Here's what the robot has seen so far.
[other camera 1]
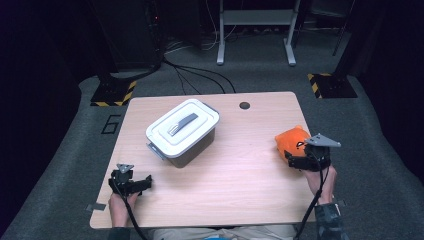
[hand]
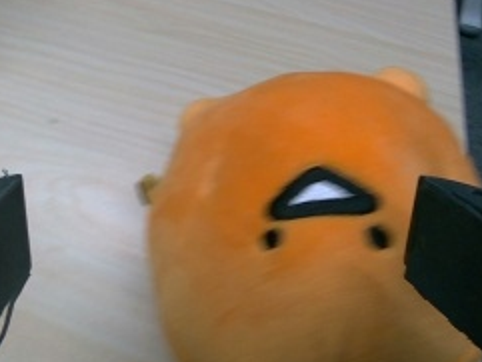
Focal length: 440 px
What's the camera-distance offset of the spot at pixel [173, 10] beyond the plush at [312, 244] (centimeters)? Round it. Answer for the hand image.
25 centimetres.
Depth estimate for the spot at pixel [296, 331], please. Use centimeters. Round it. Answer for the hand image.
11 centimetres.
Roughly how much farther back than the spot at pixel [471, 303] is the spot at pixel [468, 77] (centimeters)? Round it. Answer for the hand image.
135 centimetres.
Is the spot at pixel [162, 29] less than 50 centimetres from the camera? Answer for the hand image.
Yes.
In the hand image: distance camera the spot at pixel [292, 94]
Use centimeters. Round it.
15 centimetres.
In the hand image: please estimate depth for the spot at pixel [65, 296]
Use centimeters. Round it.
20 centimetres.
